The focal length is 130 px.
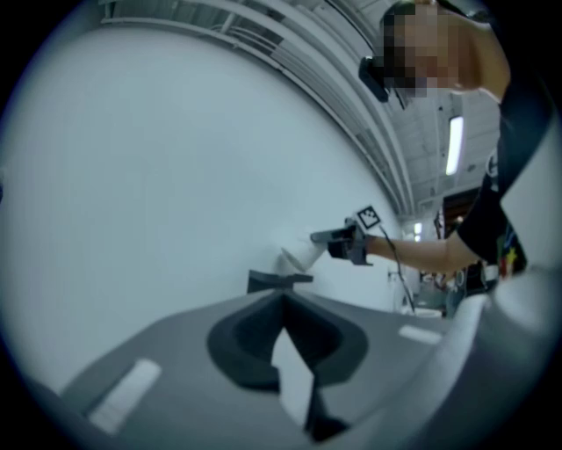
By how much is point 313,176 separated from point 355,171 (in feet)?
2.731

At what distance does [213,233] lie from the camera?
326 millimetres

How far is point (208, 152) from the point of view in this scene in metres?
0.353

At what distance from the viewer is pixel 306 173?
2.106 feet

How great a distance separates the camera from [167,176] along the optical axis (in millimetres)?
272

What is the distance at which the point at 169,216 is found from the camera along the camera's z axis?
0.264 meters

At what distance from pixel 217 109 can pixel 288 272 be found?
68.4 centimetres

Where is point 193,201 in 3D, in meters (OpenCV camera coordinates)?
(-0.233, -0.060, 0.308)

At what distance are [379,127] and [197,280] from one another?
226.5 centimetres

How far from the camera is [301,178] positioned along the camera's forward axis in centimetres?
60.4

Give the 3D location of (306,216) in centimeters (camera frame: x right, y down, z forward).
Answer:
(10.2, -3.3, 56.4)

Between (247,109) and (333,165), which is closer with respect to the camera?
(247,109)

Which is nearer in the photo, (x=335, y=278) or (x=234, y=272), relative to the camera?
(x=234, y=272)

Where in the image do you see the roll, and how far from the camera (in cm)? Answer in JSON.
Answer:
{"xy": [299, 257], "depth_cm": 34.1}

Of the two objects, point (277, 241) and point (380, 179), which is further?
point (380, 179)

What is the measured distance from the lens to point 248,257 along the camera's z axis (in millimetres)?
370

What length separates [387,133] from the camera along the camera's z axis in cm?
130.5

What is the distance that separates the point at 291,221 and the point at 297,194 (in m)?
0.136
